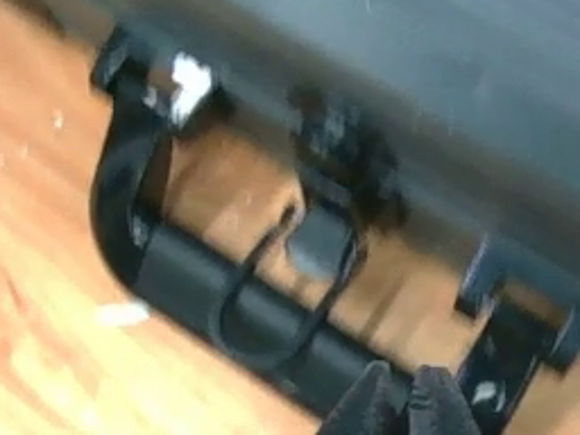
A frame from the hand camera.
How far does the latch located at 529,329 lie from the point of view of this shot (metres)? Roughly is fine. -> 0.23
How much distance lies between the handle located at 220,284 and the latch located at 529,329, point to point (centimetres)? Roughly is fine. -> 9
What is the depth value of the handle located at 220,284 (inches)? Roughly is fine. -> 11
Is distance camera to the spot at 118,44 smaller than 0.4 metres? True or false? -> true
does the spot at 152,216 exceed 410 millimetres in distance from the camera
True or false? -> false
